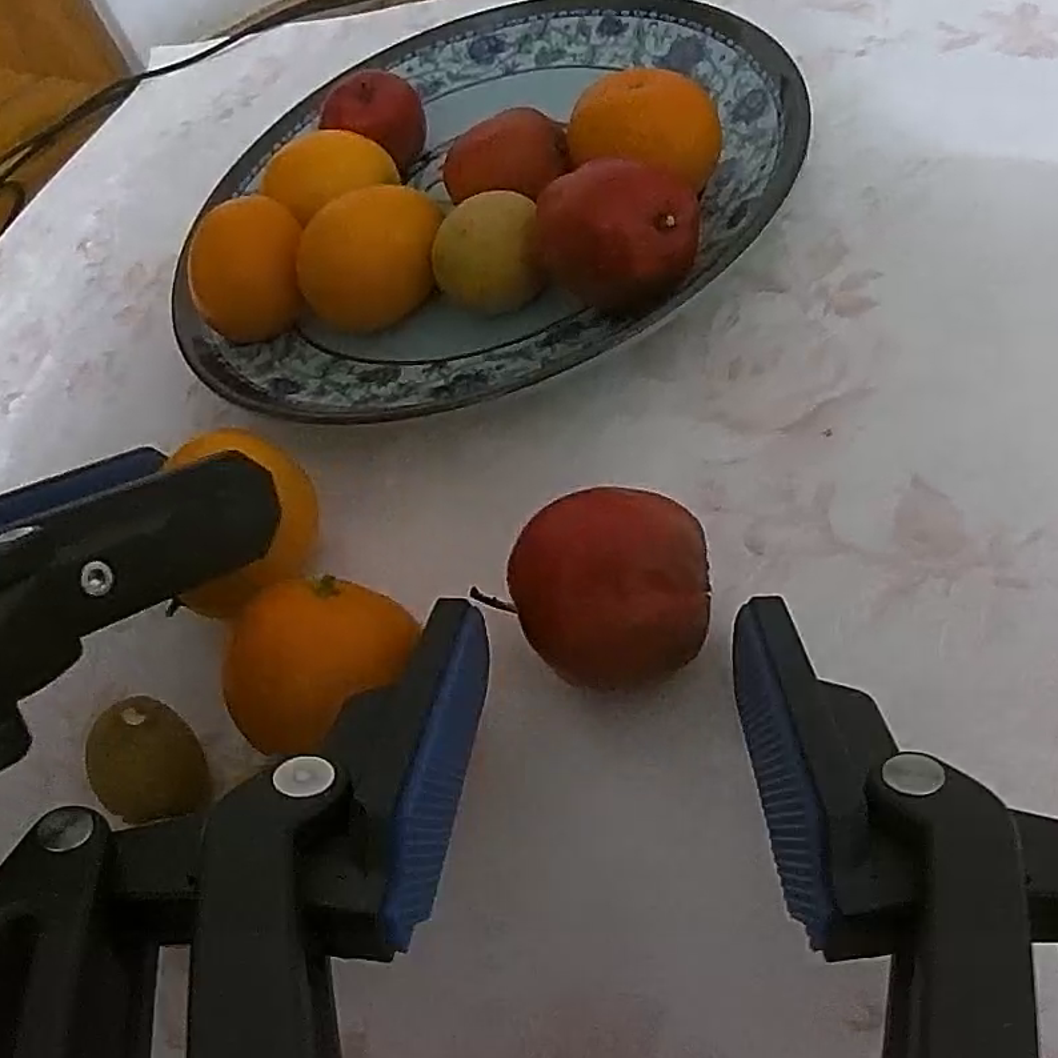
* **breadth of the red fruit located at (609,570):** 0.029 metres.
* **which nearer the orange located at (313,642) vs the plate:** The orange.
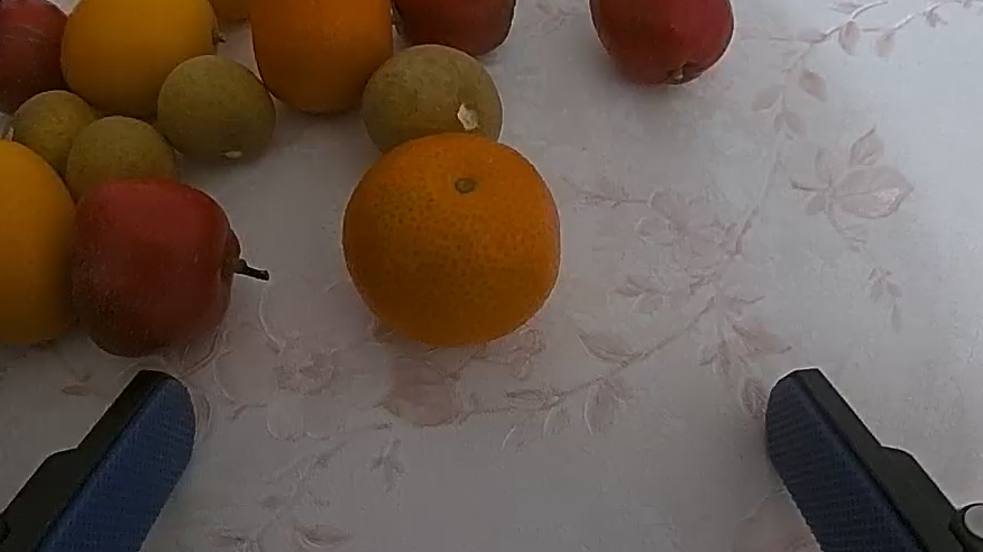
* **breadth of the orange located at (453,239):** 0.034 metres.
